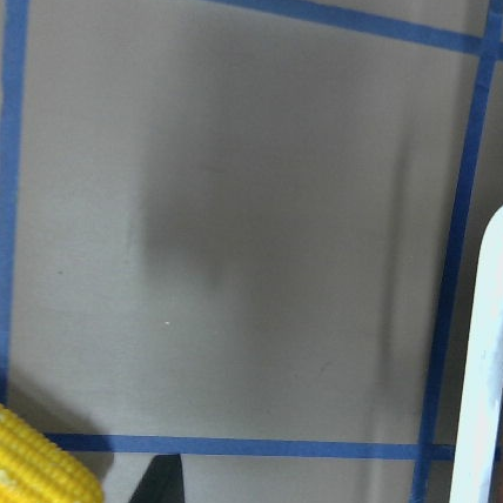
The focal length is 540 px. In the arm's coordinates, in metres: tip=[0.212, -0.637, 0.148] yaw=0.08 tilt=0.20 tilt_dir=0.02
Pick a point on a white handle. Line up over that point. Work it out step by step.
White handle: pixel (500, 360)
Where the gripper would land: (271, 336)
Offset right in the picture ≈ 0.052 m
Offset up in the picture ≈ 0.026 m (measured parallel to the ground, though from here the point appears below the landing spot)
Picture right, in the arm's axes = (cos(yaw), sin(yaw)) = (cos(0.08), sin(0.08)) = (0.997, 0.080)
Picture up, in the arm's axes = (-sin(yaw), cos(yaw)) = (-0.080, 0.997)
Move = offset right × picture right + offset up × picture up = 0.052 × (0.997, 0.080) + 0.026 × (-0.080, 0.997) = (0.050, 0.030) m
Goal = tip + move = (0.212, -0.637) + (0.050, 0.030) = (0.262, -0.607) m
Length of the move = √(0.050² + 0.030²) = 0.058 m
Lined up before the move (within 0.02 m)? 0.058 ≥ 0.02, so no
